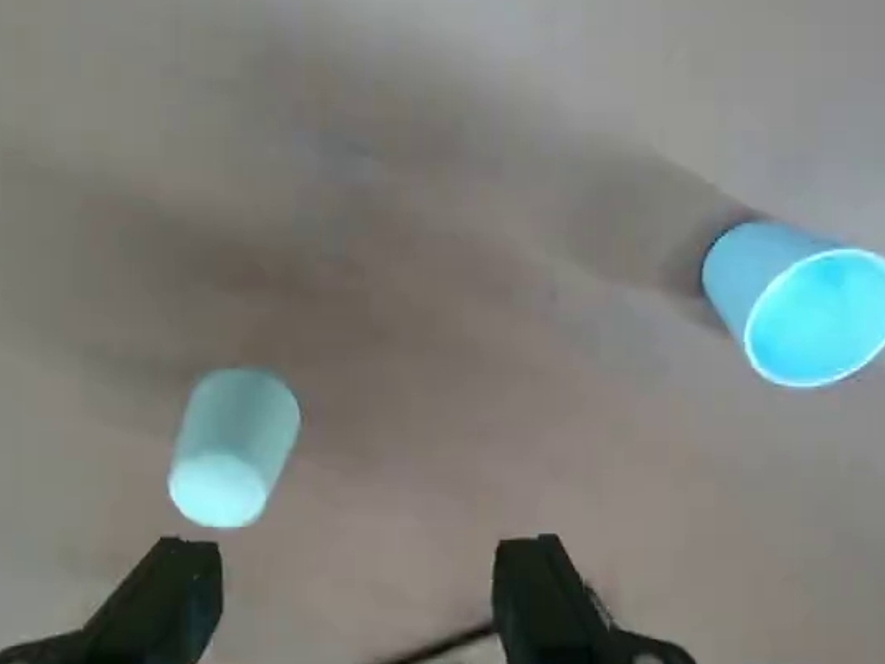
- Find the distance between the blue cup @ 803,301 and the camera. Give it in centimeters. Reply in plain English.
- From the lens, the blue cup @ 803,301 is about 37.9 cm away.
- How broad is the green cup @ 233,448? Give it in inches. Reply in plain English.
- The green cup @ 233,448 measures 2.6 in across.
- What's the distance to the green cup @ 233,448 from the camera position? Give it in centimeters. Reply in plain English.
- The range from the camera to the green cup @ 233,448 is 36.7 cm.
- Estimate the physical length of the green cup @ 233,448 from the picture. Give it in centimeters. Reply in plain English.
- The length of the green cup @ 233,448 is about 10.6 cm.
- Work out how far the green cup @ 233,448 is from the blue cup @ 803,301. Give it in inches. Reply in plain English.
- The distance from the green cup @ 233,448 to the blue cup @ 803,301 is 13.7 in.
